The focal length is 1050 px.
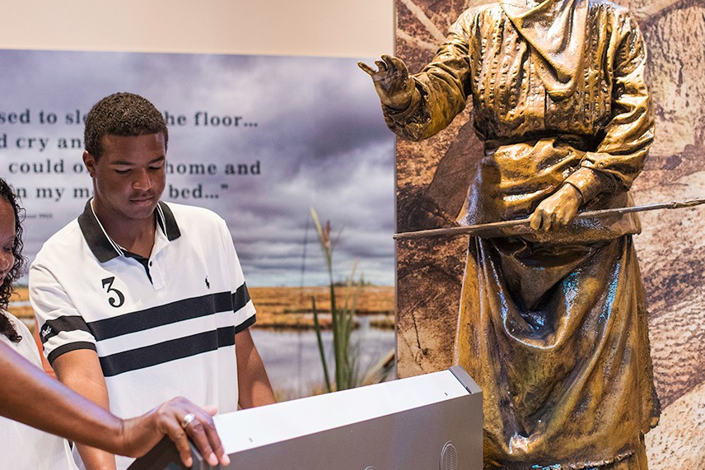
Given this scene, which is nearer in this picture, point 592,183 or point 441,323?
point 592,183

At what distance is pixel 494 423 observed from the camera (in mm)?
3405

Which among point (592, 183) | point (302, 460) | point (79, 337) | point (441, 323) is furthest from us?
point (441, 323)

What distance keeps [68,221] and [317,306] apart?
3.85 feet

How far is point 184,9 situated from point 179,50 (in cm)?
18

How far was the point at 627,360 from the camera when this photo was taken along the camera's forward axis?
346cm

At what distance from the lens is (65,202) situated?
453 cm

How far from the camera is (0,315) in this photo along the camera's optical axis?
2.45 meters

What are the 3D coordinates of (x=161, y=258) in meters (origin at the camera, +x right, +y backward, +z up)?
(-0.52, -2.85, -0.06)

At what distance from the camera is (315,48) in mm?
4799

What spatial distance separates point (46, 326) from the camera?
267 cm

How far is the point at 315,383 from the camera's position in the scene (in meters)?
4.77

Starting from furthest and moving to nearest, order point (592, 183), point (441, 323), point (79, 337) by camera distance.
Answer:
point (441, 323) → point (592, 183) → point (79, 337)

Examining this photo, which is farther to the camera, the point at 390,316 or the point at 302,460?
the point at 390,316

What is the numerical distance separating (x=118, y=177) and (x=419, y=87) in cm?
114

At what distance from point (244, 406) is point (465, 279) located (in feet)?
3.15

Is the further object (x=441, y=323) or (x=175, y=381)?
(x=441, y=323)

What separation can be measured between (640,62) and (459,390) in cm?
128

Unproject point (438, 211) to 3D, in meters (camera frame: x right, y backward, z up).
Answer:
(0.37, -4.59, 0.10)

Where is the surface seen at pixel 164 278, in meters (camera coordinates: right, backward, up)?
(-0.51, -2.83, -0.12)

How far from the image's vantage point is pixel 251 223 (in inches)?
187

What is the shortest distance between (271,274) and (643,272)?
162 cm

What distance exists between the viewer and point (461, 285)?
13.6 feet
